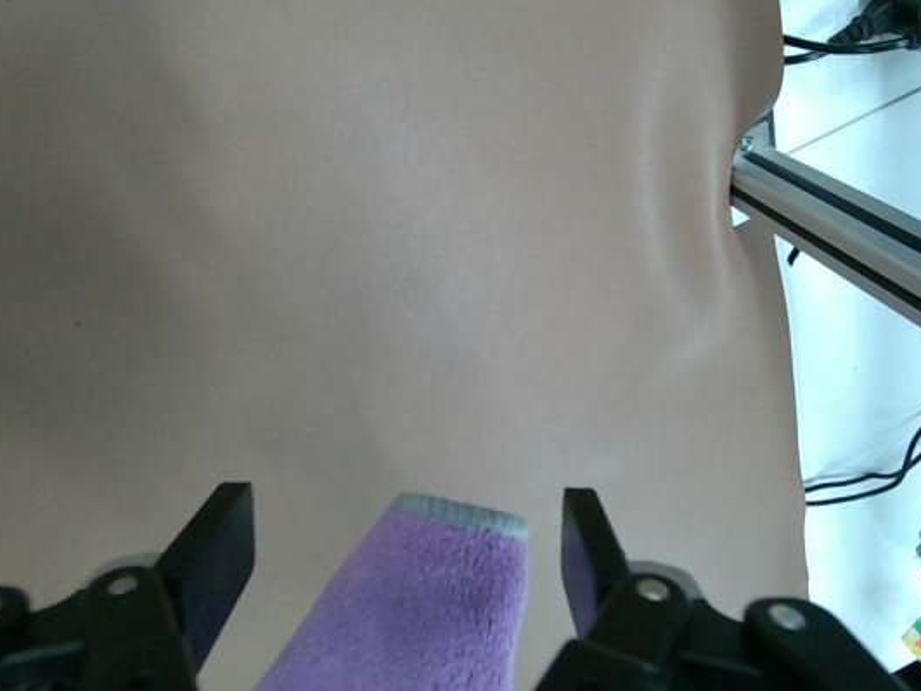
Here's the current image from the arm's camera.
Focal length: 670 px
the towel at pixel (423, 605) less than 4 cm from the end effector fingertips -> Yes
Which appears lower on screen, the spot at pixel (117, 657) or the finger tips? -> The spot at pixel (117, 657)
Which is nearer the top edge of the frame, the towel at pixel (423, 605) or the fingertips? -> The fingertips
